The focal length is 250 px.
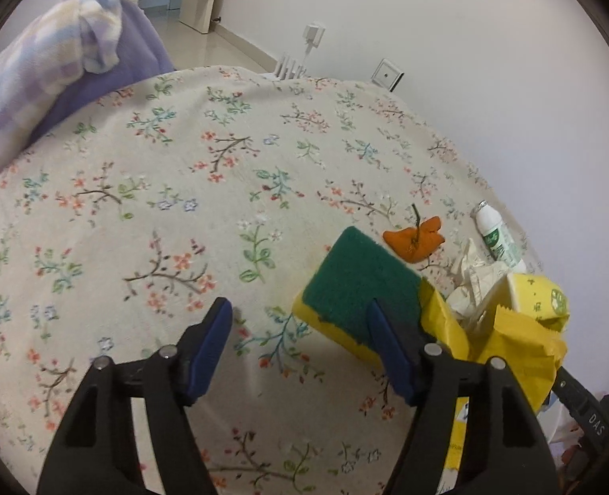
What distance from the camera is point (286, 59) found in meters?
0.819

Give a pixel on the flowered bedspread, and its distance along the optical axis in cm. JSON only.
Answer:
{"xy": [150, 189], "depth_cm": 14.0}

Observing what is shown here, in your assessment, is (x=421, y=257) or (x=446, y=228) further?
(x=446, y=228)

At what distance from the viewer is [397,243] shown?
0.184 m

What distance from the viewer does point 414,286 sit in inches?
5.13

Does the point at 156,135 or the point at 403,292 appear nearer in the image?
the point at 403,292

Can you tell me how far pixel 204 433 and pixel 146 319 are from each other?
0.224 ft

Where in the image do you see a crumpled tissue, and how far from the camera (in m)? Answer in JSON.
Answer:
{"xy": [472, 272], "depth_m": 0.159}

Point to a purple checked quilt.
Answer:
(50, 49)

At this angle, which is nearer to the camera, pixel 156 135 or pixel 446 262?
pixel 156 135

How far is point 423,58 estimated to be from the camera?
453 millimetres

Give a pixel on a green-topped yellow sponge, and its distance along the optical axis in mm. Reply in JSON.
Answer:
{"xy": [361, 284], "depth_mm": 124}

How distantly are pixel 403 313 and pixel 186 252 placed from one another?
127 mm

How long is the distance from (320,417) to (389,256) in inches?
3.97

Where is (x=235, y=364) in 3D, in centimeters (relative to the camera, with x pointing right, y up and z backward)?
(-3.5, -6.1, -11.4)

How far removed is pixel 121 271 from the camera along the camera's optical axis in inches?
4.45

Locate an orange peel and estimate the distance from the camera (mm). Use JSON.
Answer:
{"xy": [415, 241], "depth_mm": 183}

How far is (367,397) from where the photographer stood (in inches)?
4.88

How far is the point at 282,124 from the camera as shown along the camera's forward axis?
0.219 meters

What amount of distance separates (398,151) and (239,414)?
0.305 metres

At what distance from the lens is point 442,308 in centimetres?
10.8

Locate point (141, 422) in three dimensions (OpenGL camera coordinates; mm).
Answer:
(-83, -92, -80)
